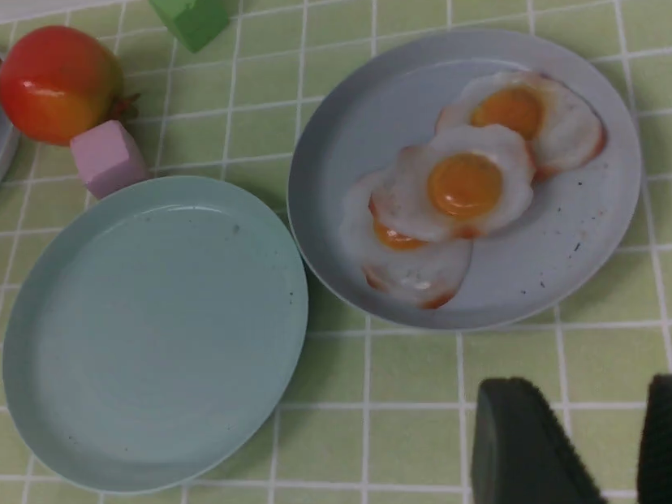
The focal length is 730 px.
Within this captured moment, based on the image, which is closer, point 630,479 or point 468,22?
point 630,479

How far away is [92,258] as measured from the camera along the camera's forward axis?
45.4 centimetres

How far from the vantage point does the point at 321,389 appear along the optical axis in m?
0.39

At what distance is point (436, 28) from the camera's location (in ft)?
1.54

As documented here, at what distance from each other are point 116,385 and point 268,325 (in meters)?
0.10

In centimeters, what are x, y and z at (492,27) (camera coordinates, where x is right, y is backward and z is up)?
(9.5, -45.8, 13.7)

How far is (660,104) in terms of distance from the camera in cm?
41.0

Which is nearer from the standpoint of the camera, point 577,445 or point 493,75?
point 577,445

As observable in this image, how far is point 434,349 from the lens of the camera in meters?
0.38

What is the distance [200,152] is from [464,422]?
0.784ft

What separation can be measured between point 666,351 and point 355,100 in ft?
0.72

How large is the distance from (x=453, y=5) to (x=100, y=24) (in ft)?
0.87

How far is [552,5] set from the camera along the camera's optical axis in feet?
1.49

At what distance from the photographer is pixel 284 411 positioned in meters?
0.39

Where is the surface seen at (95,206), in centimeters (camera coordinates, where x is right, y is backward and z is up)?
(-14.9, -45.0, 2.8)

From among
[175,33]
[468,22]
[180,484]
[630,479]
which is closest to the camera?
[630,479]

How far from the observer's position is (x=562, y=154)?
40.1 cm

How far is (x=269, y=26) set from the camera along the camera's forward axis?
1.659ft

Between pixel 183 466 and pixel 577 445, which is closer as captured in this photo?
pixel 577 445

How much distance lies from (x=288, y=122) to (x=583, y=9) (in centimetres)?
18.7

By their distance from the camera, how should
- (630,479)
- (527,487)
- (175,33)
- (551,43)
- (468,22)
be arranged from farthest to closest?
(175,33) → (468,22) → (551,43) → (630,479) → (527,487)

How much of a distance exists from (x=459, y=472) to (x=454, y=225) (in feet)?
0.41

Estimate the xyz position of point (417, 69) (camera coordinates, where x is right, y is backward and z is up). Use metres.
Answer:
(0.049, -0.450, 0.110)
